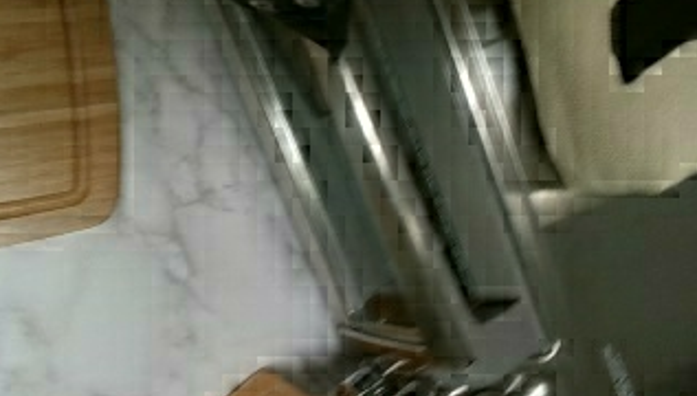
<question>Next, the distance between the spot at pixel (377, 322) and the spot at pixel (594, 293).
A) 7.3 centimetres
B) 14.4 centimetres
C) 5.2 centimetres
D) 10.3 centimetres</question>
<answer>B</answer>
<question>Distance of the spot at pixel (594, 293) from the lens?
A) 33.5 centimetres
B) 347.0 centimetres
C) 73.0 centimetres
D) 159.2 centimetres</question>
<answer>A</answer>
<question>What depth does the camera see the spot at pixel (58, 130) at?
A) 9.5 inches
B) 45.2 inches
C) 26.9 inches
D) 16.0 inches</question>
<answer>D</answer>
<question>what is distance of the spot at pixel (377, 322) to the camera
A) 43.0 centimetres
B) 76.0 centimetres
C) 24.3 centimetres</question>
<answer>A</answer>
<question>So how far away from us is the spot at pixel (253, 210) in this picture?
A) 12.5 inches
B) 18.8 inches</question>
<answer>B</answer>
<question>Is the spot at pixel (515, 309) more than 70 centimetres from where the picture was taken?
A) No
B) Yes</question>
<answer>A</answer>
